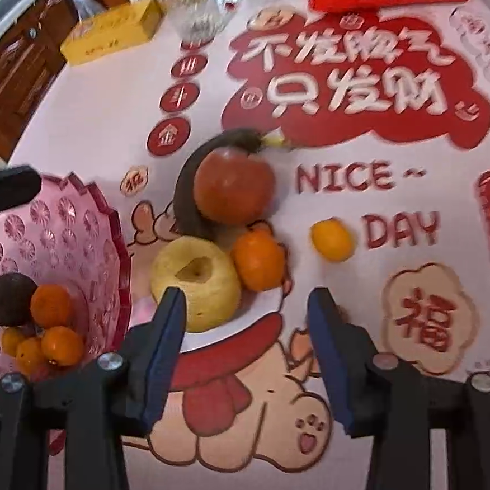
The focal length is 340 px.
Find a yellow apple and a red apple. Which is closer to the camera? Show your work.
Yellow apple: pixel (198, 282), depth ~ 23.4 cm
Red apple: pixel (233, 185), depth ~ 26.7 cm
Depths: 23.4 < 26.7
Closer to the camera: yellow apple
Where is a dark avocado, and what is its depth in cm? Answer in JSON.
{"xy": [7, 298], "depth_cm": 26.9}
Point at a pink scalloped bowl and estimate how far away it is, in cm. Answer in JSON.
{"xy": [61, 224], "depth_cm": 31.8}
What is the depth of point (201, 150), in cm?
33.4
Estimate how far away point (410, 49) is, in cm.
38.3
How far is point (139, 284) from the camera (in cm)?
30.2
